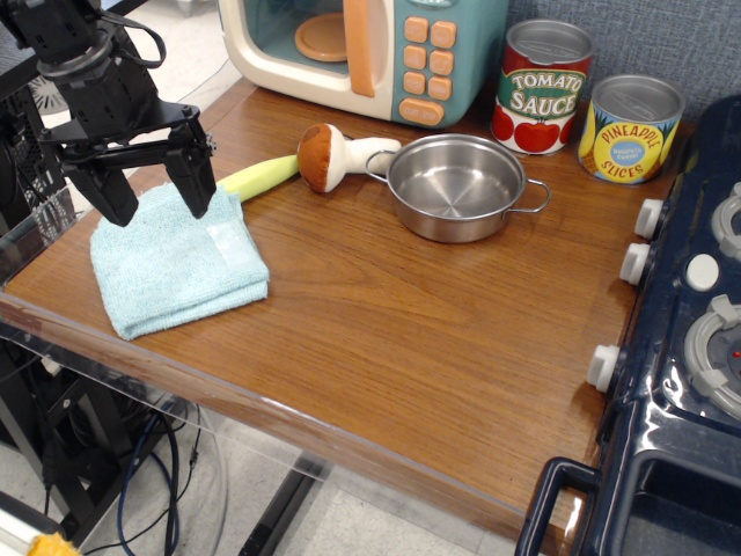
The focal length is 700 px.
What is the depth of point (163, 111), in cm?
39.4
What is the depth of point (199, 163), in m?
0.409
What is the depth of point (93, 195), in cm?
42.3
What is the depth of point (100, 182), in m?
0.423
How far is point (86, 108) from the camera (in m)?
0.380
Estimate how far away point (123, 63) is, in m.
0.387
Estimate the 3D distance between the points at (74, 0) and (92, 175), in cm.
10.2
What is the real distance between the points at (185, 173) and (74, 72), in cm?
7.7
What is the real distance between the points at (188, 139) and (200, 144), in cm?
0.8
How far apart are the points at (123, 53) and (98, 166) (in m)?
0.069
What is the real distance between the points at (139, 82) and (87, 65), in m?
0.047
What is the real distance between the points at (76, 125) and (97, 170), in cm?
2.8
